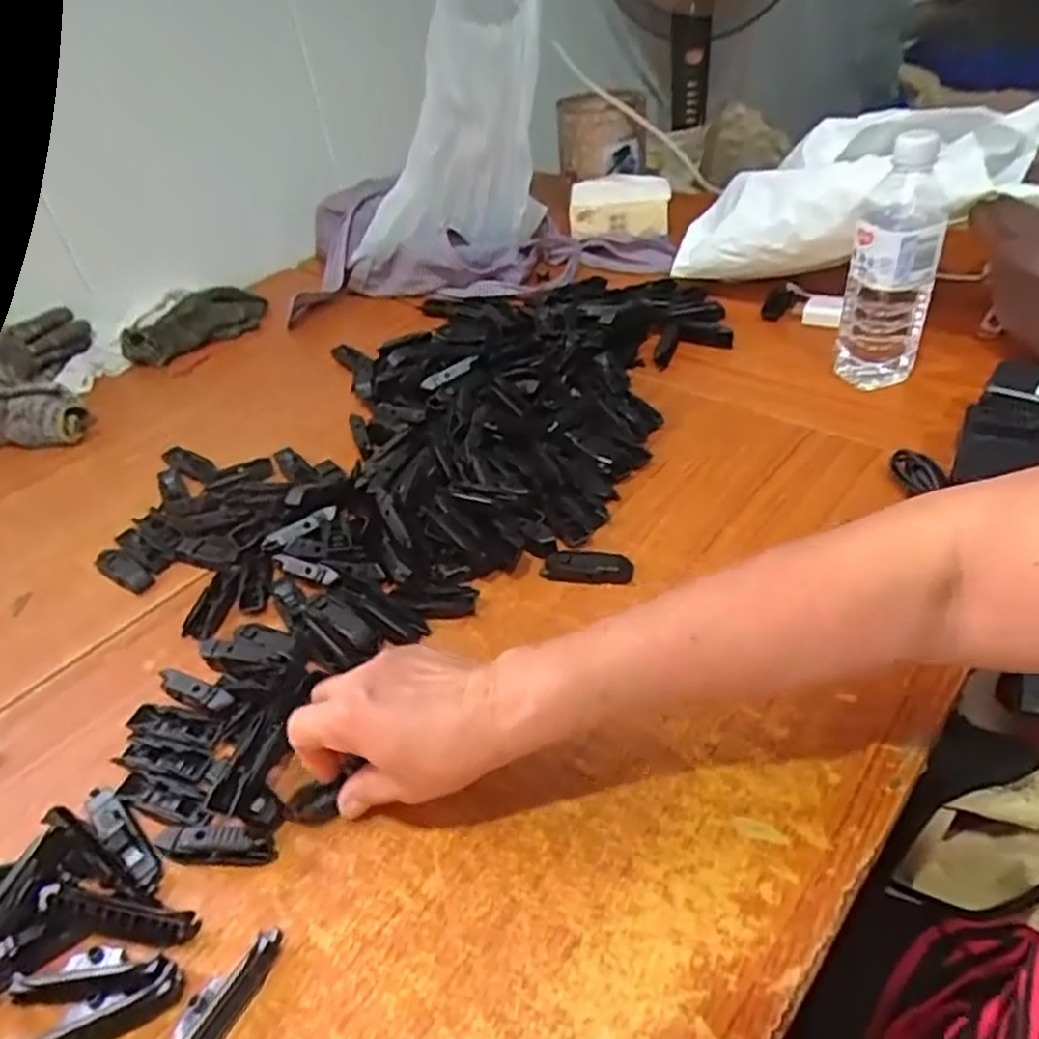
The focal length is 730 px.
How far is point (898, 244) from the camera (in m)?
0.604
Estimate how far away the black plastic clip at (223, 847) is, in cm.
41.1
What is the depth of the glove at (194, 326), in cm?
92.6
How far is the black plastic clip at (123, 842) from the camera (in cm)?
42.4
